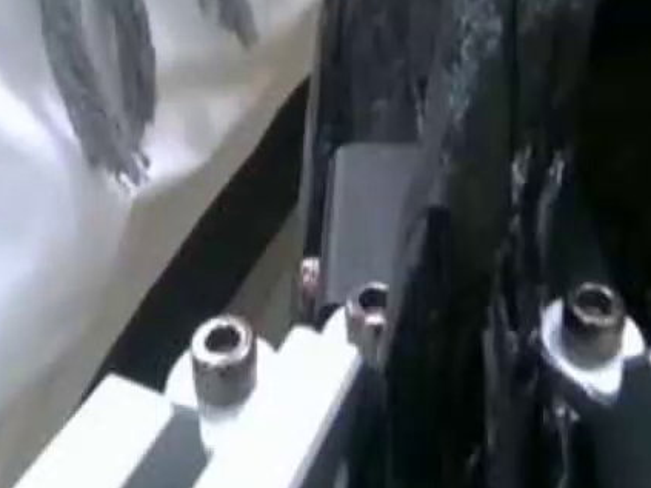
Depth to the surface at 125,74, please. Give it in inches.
12.9 in.
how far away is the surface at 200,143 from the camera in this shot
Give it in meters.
0.365 m.
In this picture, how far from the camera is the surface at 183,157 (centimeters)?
35.6 cm.
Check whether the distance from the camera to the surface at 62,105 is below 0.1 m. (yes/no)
No.
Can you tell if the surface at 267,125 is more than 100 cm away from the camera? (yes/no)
No.
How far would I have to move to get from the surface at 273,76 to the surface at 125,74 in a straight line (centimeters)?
9.7 cm.
